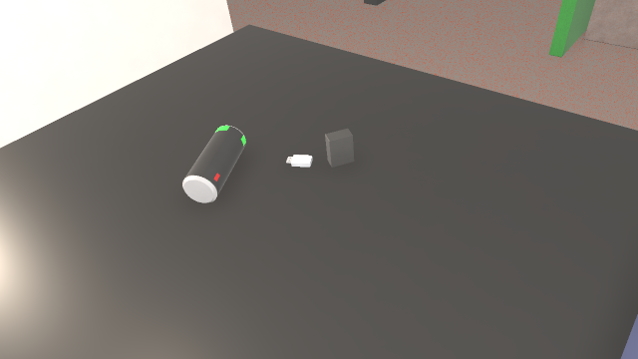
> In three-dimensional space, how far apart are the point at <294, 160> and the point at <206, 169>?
approx. 140 millimeters
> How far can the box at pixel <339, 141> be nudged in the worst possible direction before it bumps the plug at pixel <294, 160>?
approx. 25 millimeters
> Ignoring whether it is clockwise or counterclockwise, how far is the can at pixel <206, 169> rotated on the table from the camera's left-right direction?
approx. 78°
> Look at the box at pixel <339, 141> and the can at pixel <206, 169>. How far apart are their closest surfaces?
approx. 137 millimeters
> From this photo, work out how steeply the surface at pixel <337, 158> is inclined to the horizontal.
approx. 90°
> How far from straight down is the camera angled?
approx. 49°
